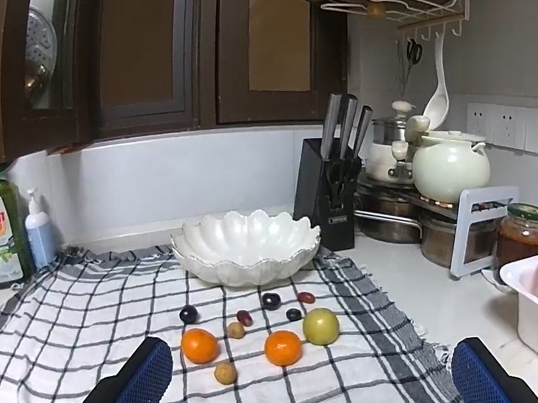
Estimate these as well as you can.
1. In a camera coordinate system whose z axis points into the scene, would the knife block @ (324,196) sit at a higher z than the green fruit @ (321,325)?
yes
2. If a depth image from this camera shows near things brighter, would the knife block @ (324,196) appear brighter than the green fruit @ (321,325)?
no
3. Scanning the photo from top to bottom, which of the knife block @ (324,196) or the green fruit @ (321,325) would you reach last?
the green fruit
